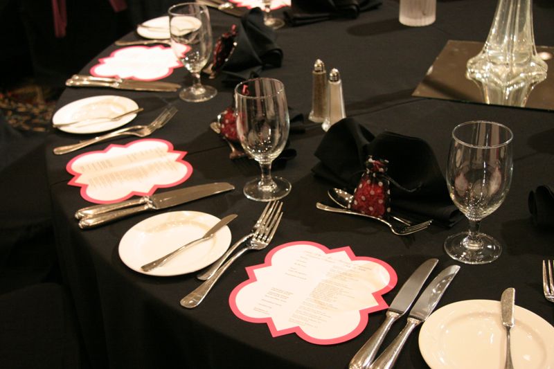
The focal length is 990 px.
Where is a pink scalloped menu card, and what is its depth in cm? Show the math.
Location: (314, 292)
Opposite edges: (229, 296), (395, 284)
Apparent size = √((395 - 229)² + (296 - 284)²) = 166 px
Physical size ≈ 19.5 cm
Depth = focal length × physical size / apparent size = 990 × 19.5 / 166 = 116.3 cm
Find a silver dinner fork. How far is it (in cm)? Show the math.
Location: (122, 132)
Opposite edges: (55, 153), (176, 111)
Apparent size = √((176 - 55)² + (153 - 111)²) = 128 px
Physical size ≈ 19.9 cm
Depth = focal length × physical size / apparent size = 990 × 19.9 / 128 = 153.9 cm
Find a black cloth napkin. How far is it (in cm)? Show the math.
Location: (401, 169)
Opposite edges: (323, 137), (462, 214)
Apparent size = √((462 - 323)² + (214 - 137)²) = 159 px
Physical size ≈ 20.8 cm
Depth = focal length × physical size / apparent size = 990 × 20.8 / 159 = 129.5 cm
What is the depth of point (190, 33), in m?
1.598
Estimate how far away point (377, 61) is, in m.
1.747
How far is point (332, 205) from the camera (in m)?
1.307
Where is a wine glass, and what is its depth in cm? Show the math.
Location: (478, 185)
Opposite edges: (471, 262), (483, 121)
Apparent size = √((483 - 471)² + (262 - 121)²) = 142 px
Physical size ≈ 16.7 cm
Depth = focal length × physical size / apparent size = 990 × 16.7 / 142 = 116.4 cm
